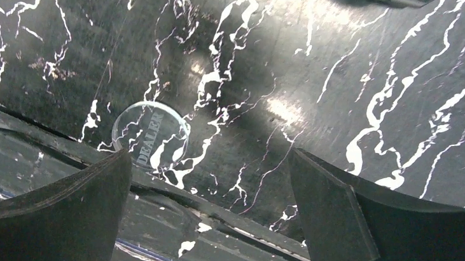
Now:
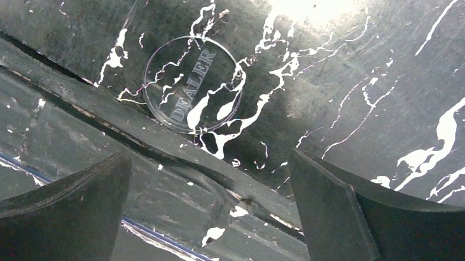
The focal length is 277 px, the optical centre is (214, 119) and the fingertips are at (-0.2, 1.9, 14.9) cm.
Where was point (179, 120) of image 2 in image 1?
[144, 163]
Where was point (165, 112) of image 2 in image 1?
[133, 157]
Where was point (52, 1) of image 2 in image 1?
[41, 85]
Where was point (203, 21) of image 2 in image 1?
[152, 91]
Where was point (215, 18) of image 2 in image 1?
[161, 88]
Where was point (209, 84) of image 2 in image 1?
[163, 135]
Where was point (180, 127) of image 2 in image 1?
[146, 168]
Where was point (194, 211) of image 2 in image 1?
[168, 229]
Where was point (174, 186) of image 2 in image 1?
[150, 211]
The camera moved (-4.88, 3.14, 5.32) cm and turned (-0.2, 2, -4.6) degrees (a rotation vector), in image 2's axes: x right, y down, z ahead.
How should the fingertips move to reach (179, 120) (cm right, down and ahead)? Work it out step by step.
Match in image 1: (144, 163)
Lens distortion: small
Corrected for the turn = (144, 163) rotated by (0.2, -2, 4.6) degrees = (130, 156)
Parallax in x = 130 − 179 = -49 px
Pixels from centre = 130 − 214 = -84 px
Depth = (focal length × move right − pixels from centre × move ahead) / parallax = (277 × (-4.88) − (-84) × 5.32) / (-49) = (-1351.76 − (-446.88)) / (-49) = -904.88 / (-49) = 18.5 cm
Right of the camera = (x − centre x) × depth / focal length = (179 − 214) × 18.5 / 277 = -2.3 cm
Down from the camera = (y − centre y) × depth / focal length = (120 − 119) × 18.5 / 277 = 0.1 cm
From the fingertips = (right, down, depth) − fingertips = (-2.3, 0.1, 18.5) − (-0.2, 1.9, 14.9) = (-2.1, -1.8, 3.6) cm
Would closing now pinch that exact spot? no
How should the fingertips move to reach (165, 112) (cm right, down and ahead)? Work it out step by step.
Match in image 1: (133, 157)
Lens distortion: small
Corrected for the turn = (133, 157) rotated by (0.2, -2, 4.6) degrees = (120, 149)
Parallax in x = 120 − 165 = -45 px
Pixels from centre = 120 − 214 = -94 px
Depth = (focal length × move right − pixels from centre × move ahead) / parallax = (277 × (-4.88) − (-94) × 5.32) / (-45) = (-1351.76 − (-500.08)) / (-45) = -851.68 / (-45) = 18.9 cm
Right of the camera = (x − centre x) × depth / focal length = (165 − 214) × 18.9 / 277 = -3.3 cm
Down from the camera = (y − centre y) × depth / focal length = (112 − 119) × 18.9 / 277 = -0.5 cm
From the fingertips = (right, down, depth) − fingertips = (-3.3, -0.5, 18.9) − (-0.2, 1.9, 14.9) = (-3.1, -2.4, 4.0) cm
Would closing now pinch that exact spot? no
